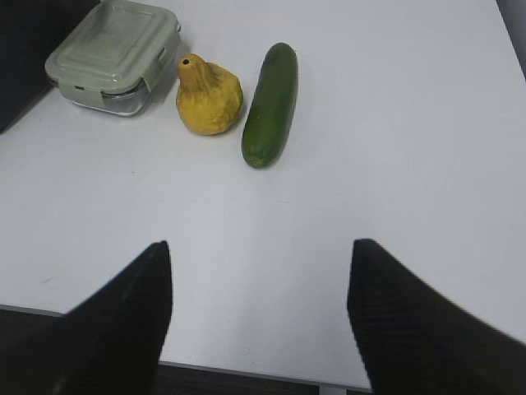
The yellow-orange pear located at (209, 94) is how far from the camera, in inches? about 15.2 in
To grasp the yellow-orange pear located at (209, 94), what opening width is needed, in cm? about 6.5 cm
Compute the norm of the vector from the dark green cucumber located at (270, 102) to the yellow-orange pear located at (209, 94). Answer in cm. about 6.1 cm
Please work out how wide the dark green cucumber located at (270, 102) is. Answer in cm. about 4.5 cm
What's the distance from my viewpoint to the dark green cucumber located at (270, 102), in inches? about 15.8 in
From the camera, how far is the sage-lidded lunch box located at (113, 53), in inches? about 16.1 in
